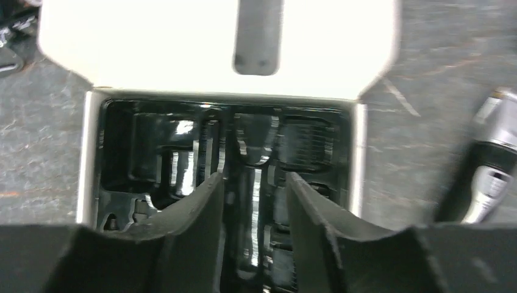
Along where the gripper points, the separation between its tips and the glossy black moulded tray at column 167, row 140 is one hundred fifteen millimetres.
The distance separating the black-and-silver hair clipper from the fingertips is two hundred twenty-nine millimetres.
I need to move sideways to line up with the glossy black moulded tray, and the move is one hundred one millimetres left.
